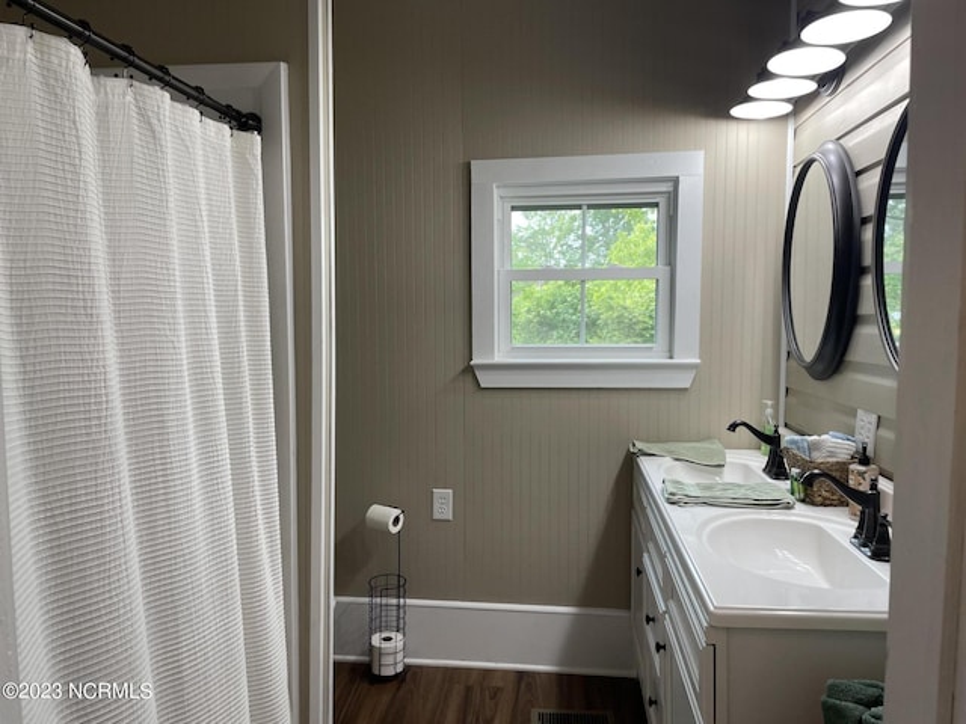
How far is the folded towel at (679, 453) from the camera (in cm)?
200.4
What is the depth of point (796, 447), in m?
1.607
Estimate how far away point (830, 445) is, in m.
1.526
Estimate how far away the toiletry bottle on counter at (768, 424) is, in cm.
202.7
